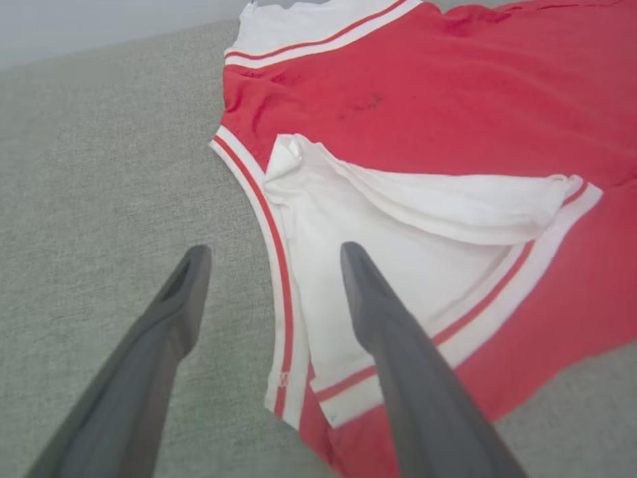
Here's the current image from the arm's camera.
**Question:** Could you work out the distance between point [267, 103] and point [42, 107]?
A: 182 mm
B: 340 mm
**Answer:** A

**Question:** what depth is point [354, 105] at
A: 696 mm
B: 217 mm
C: 389 mm
**Answer:** B

**Question:** Estimate how far from the lens point [189, 170] is.
A: 474 mm
B: 304 mm
C: 195 mm
D: 739 mm
**Answer:** C

